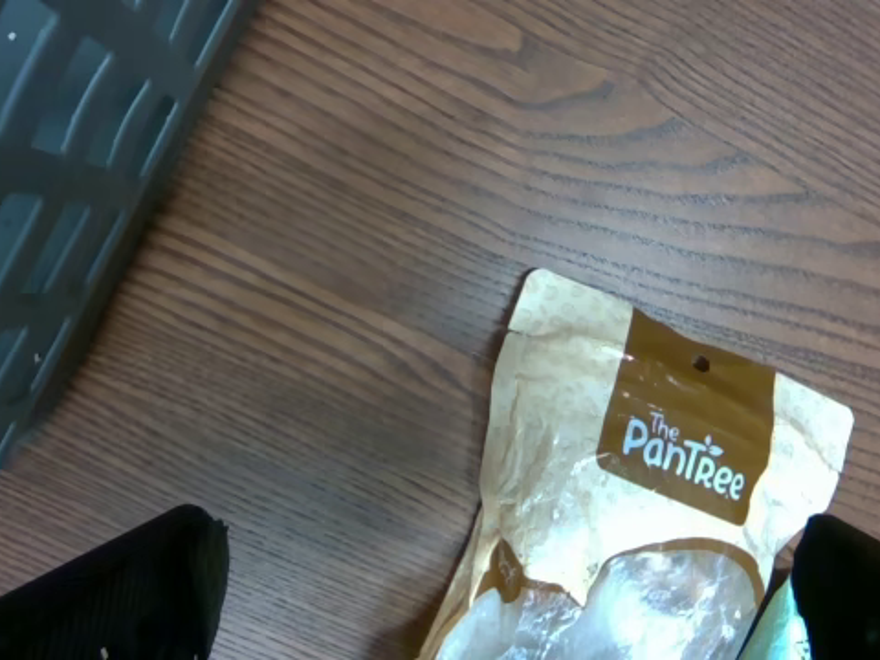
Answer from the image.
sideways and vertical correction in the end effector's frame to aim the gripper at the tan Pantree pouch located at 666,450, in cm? 6.0 right, 6.0 down
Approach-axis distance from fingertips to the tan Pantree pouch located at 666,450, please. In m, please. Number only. 0.103
